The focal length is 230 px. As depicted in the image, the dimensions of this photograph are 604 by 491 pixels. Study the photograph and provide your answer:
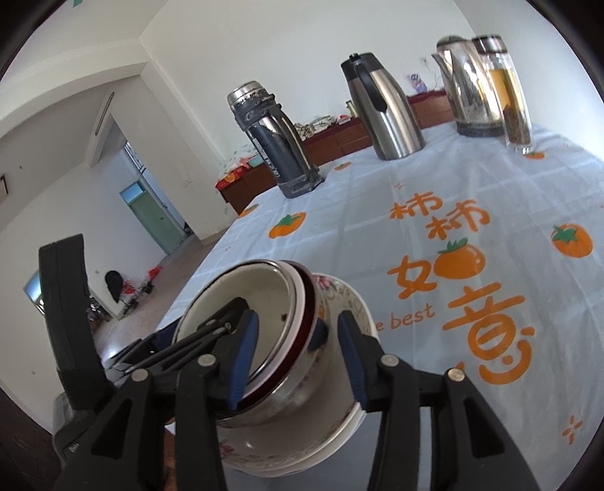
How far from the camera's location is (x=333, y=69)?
178.6 centimetres

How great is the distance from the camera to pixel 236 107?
1.556ft

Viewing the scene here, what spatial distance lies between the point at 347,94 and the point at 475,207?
2.410m

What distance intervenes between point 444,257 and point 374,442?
0.180m

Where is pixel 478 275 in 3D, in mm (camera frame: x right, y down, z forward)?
(163, 15, 159)

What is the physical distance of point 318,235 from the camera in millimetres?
370

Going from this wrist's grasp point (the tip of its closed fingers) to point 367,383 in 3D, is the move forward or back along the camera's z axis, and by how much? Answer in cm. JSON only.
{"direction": "back", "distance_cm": 5.9}

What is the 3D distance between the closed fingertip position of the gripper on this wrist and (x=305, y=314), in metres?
0.014

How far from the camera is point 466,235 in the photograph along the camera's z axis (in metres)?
0.197

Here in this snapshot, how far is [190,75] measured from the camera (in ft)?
6.959

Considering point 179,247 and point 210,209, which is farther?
point 179,247

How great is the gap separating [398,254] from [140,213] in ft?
21.718

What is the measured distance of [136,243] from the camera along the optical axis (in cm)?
482.7

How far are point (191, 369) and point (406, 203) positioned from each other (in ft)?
1.080

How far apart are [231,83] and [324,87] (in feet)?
3.778

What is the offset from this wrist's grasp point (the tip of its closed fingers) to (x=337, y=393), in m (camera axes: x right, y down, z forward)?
(0.026, 0.051, 0.001)

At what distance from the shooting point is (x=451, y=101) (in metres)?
0.359

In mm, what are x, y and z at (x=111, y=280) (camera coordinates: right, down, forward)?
(-3917, 468, 3782)

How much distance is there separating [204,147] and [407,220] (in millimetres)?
3297

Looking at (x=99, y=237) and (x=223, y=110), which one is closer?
(x=223, y=110)

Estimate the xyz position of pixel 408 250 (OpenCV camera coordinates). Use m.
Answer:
(0.126, -0.009, 0.236)

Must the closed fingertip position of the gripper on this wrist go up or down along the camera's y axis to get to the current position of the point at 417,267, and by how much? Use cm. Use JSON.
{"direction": "up", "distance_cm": 2.7}

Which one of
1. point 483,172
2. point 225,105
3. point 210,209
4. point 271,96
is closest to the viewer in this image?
point 483,172

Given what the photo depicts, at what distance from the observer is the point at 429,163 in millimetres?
362

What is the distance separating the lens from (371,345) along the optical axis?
0.088m

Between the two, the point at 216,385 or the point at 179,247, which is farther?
the point at 179,247

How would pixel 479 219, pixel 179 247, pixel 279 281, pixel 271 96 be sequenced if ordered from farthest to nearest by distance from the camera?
1. pixel 179 247
2. pixel 271 96
3. pixel 479 219
4. pixel 279 281
